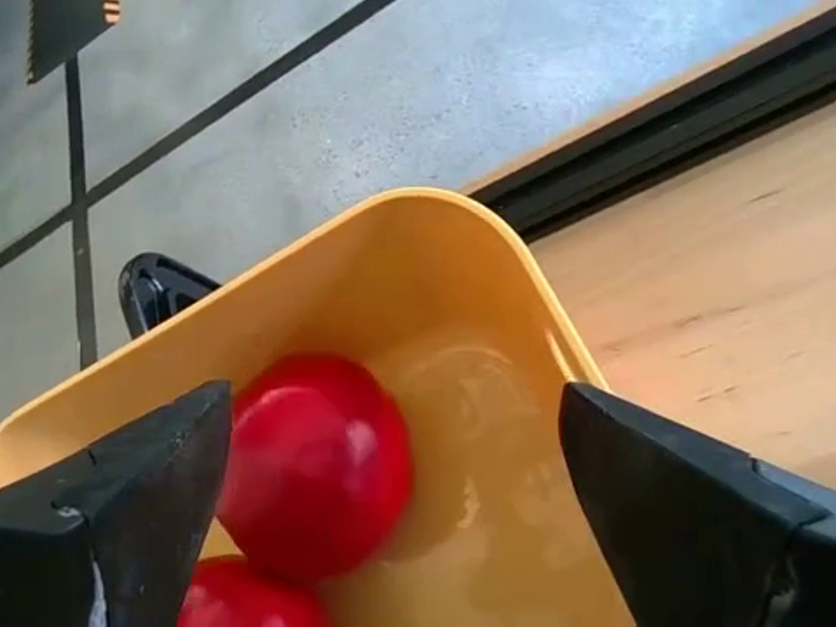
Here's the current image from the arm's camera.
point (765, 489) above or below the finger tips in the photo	Below.
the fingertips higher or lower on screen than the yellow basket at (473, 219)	Lower.
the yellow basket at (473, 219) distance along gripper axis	5.2 centimetres.
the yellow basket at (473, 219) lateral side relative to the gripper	Right.
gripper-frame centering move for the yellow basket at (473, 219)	Right by 2.6 centimetres and up by 2.9 centimetres.
